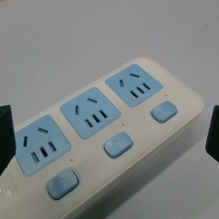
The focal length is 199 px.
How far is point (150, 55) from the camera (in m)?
0.21
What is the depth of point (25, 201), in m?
0.11
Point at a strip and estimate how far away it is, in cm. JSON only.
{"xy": [103, 132], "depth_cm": 13.4}
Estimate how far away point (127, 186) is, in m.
0.14
